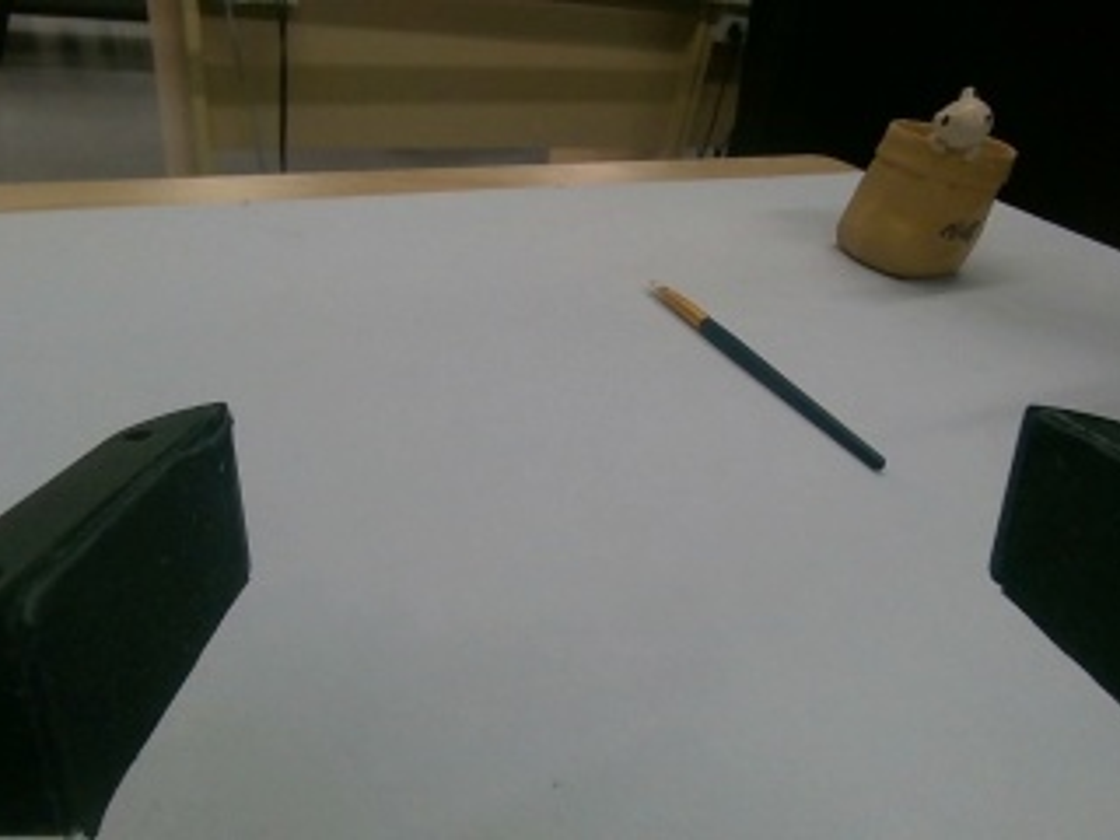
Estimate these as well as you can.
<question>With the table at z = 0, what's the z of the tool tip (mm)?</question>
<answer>I'd estimate 92 millimetres.</answer>
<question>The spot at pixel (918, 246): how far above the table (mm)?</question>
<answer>Its height is 19 millimetres.</answer>
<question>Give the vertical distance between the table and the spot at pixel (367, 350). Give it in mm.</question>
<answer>Its height is 0 millimetres.</answer>
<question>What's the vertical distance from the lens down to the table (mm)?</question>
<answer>It's 160 millimetres up.</answer>
